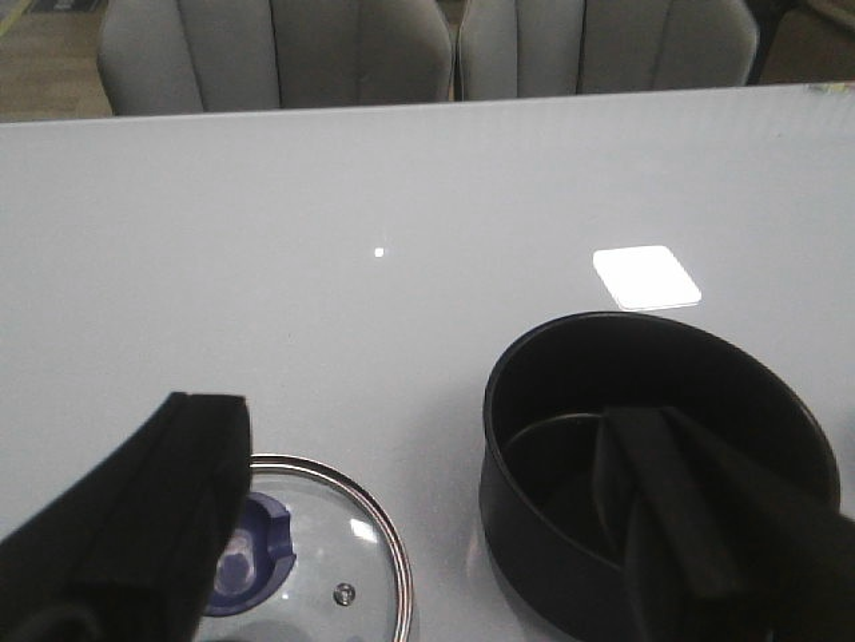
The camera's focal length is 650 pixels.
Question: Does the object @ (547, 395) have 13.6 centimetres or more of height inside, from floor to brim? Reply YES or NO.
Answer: NO

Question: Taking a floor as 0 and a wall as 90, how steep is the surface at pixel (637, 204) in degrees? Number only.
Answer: 0

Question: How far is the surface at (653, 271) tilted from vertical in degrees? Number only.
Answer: 89

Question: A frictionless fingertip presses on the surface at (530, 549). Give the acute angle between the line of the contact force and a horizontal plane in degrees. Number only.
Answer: 3

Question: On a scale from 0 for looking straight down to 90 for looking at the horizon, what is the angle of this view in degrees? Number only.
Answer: 47

